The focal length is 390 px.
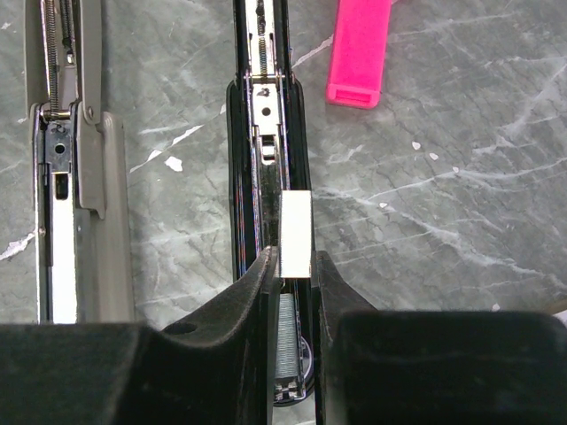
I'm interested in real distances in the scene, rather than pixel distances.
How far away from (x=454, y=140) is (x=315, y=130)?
73 mm

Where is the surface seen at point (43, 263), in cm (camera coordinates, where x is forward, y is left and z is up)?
(16.4, 9.7, -2.1)

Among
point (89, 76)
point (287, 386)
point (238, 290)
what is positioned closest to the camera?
point (238, 290)

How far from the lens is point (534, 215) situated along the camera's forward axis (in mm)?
191

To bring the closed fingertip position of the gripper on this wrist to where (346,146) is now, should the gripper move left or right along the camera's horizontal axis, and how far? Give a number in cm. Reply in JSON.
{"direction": "right", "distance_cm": 2.6}

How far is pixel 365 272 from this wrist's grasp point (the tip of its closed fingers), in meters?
0.055

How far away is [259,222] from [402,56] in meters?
0.115

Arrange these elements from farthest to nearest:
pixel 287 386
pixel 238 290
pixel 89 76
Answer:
pixel 89 76 → pixel 287 386 → pixel 238 290

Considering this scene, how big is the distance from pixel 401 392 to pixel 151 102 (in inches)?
7.59

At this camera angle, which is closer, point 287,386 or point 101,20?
point 287,386

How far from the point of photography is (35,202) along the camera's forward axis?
0.533 feet

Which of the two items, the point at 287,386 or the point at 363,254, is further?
the point at 363,254

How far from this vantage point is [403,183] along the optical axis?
7.54 inches

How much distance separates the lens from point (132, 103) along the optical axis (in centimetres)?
19.4

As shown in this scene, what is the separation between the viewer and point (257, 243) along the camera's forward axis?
0.547 feet

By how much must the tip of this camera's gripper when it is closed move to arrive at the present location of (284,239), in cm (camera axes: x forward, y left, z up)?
(0.3, 0.5, 0.7)

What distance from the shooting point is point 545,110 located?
19.3 cm

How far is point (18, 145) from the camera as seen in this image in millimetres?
193

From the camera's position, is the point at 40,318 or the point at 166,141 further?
the point at 166,141

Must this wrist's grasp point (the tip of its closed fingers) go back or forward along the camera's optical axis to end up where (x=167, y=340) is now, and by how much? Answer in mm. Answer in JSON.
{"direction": "back", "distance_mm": 107}

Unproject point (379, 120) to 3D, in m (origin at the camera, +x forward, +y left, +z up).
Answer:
(0.193, -0.049, 0.047)

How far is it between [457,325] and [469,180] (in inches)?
7.10

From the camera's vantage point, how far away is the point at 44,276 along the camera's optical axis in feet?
0.536

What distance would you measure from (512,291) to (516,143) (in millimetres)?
77

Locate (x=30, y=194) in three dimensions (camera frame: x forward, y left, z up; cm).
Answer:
(19.3, 12.1, 0.9)

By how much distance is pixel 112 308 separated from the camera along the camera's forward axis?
0.184 meters

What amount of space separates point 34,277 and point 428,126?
0.207 m
